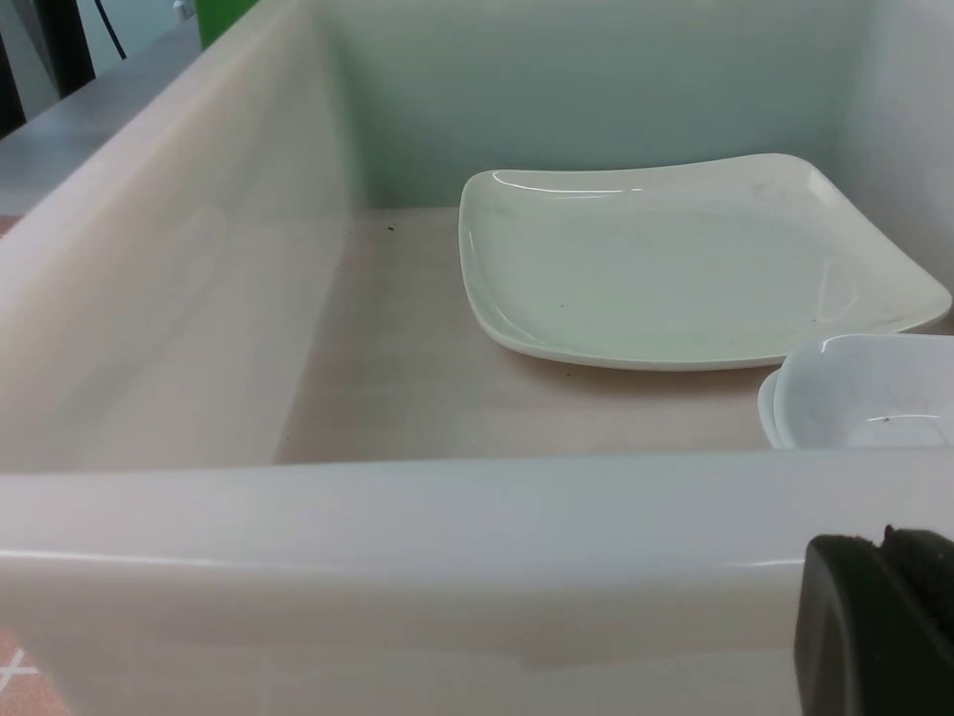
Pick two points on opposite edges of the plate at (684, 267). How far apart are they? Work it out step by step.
True size ≈ 23.3 cm
Edges: (464, 278), (902, 252)
Size in the image = √((902 - 464)² + (278 - 252)²) = 439 px
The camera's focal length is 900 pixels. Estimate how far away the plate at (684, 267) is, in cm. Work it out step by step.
Distance = focal length × true size / size in the image = 900 × 23.3 / 439 = 47.8 cm
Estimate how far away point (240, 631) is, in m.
0.139
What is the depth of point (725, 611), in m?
0.130
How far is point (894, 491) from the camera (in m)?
0.140
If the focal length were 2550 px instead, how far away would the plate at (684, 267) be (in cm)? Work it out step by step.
Distance = focal length × true size / size in the image = 2550 × 23.3 / 439 = 135.3 cm
